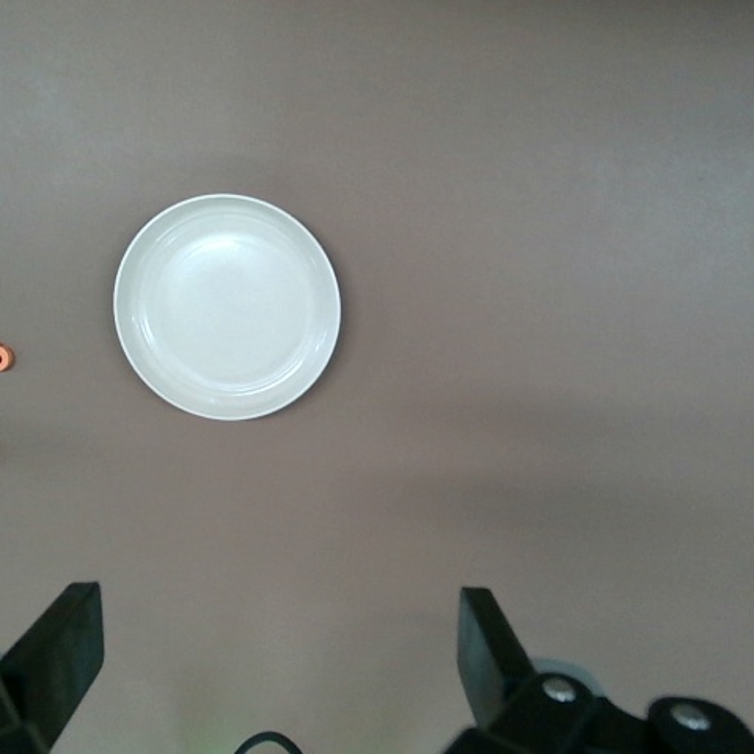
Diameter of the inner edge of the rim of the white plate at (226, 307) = 18.5 cm
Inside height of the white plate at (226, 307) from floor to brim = 1.1 cm
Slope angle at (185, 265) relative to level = 3°
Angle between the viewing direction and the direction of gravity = 13°
